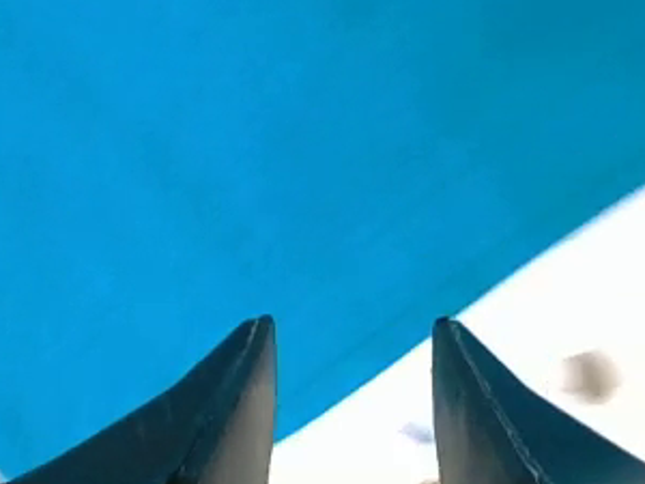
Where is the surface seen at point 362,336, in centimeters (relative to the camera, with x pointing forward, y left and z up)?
(25.0, -1.2, -2.8)

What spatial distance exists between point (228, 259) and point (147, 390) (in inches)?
2.67

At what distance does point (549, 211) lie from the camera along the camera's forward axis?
21.2 cm

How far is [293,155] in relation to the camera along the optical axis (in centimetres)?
22.2

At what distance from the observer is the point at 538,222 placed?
0.215m

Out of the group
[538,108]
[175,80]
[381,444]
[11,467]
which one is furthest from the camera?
[11,467]

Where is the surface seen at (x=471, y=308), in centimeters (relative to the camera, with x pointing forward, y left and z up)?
(23.5, -4.2, -1.9)

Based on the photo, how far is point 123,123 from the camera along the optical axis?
230 millimetres

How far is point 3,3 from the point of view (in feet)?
0.718

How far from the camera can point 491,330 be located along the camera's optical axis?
9.34 inches

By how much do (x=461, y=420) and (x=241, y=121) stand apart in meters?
0.129

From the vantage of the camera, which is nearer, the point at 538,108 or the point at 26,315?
the point at 538,108

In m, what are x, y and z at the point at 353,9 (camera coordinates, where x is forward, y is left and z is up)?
(0.196, -0.007, 0.054)

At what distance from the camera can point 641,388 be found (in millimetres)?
235

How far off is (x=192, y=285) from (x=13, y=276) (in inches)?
2.42

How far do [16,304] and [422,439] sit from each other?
5.46 inches

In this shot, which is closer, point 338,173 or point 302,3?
point 302,3

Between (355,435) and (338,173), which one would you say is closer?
(338,173)

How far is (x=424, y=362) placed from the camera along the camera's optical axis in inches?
9.87

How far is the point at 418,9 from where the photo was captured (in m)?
0.192

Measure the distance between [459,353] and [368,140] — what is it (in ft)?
0.333

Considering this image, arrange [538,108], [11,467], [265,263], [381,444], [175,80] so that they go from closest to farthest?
[538,108]
[175,80]
[265,263]
[381,444]
[11,467]
